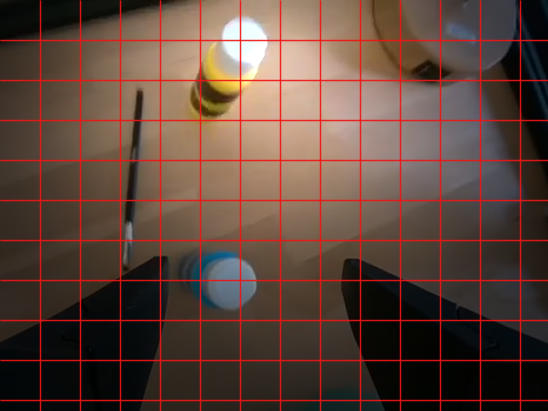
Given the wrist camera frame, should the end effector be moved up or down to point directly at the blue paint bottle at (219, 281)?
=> down
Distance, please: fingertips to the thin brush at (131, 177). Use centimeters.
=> 19
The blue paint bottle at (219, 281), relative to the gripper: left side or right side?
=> left
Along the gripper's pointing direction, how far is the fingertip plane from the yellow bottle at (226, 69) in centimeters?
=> 14
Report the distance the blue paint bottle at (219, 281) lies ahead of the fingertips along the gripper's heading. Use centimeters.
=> 7
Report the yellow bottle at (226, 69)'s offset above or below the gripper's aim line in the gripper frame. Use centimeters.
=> 6 up
